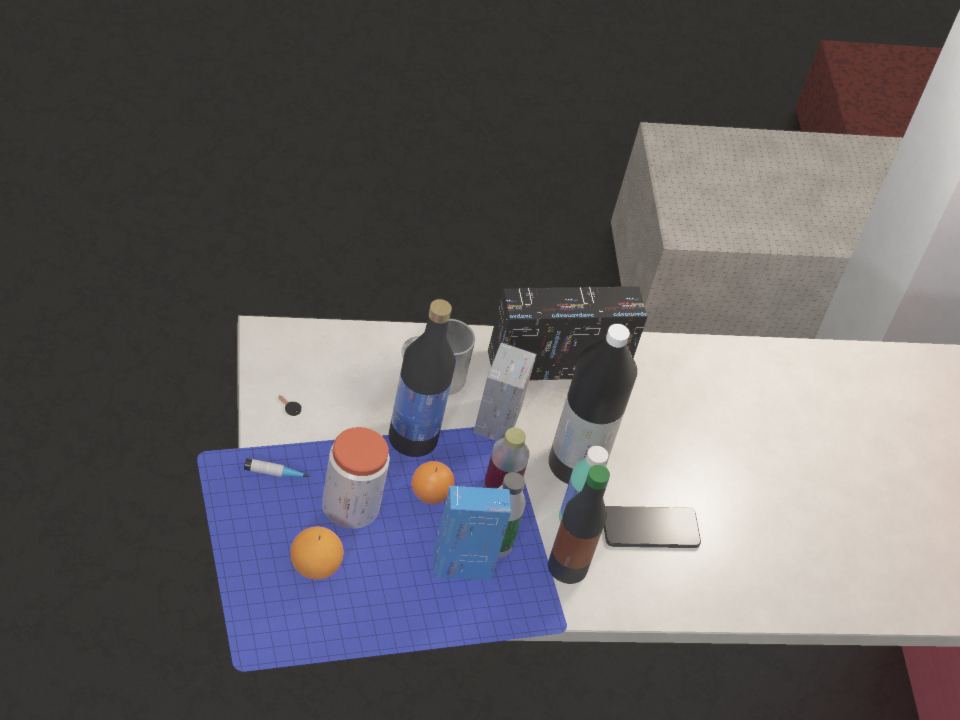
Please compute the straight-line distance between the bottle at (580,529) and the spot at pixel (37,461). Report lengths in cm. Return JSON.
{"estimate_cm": 145}
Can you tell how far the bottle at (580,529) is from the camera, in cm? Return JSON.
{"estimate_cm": 279}
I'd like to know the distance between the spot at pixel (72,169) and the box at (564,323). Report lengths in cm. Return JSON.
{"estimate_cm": 171}
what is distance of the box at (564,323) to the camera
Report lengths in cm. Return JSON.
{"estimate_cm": 303}
